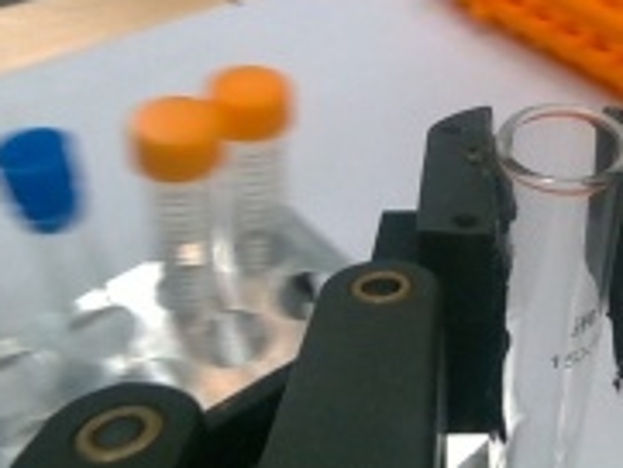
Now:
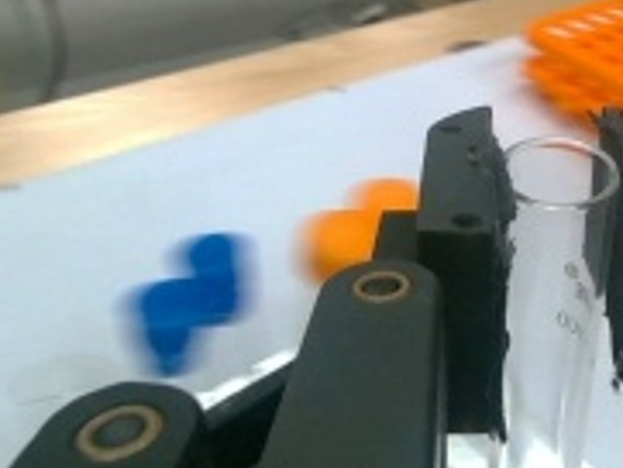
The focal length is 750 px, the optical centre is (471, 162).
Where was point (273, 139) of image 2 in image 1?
[165, 56]
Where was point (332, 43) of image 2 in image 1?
out of view
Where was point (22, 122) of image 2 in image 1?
out of view
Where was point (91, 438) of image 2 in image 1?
on the gripper
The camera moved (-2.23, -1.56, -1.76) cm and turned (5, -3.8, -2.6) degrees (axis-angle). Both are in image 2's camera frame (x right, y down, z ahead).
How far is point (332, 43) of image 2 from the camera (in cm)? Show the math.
Same point in image 1: out of view, so can't triangulate
Depth: about 59.8 cm
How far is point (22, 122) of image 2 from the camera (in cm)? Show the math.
Same point in image 1: out of view, so can't triangulate
Depth: about 46.3 cm
